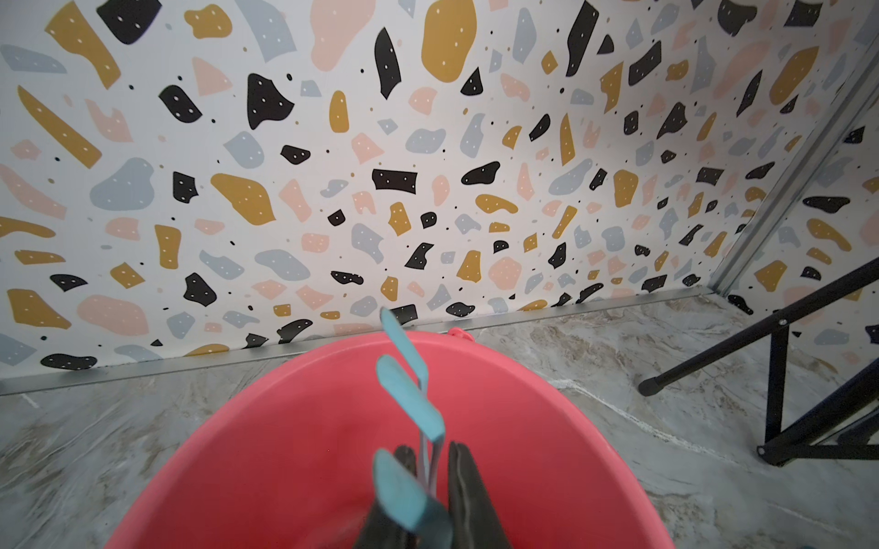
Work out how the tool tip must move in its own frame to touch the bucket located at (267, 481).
Left: 3.6 in, down: 3.0 in and forward: 1.7 in

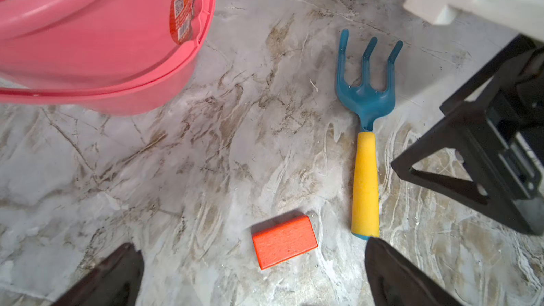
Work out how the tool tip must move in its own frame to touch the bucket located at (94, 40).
Left: 3.1 in, up: 2.8 in and forward: 2.2 in

